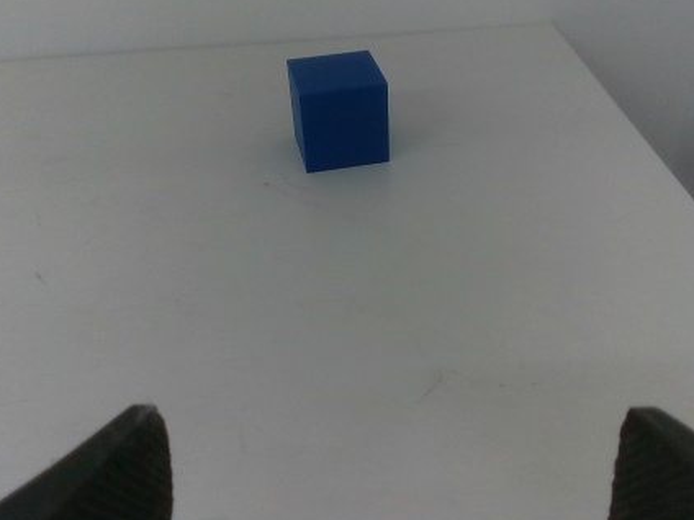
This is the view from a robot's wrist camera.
Which one is less deep in the scene, the spot at pixel (545, 303) or the spot at pixel (619, 206)?
The nearer one is the spot at pixel (545, 303).

Estimate the camera's range to the blue cube. Answer 'skip' if you can't see it.
About 42.5 centimetres from the camera.

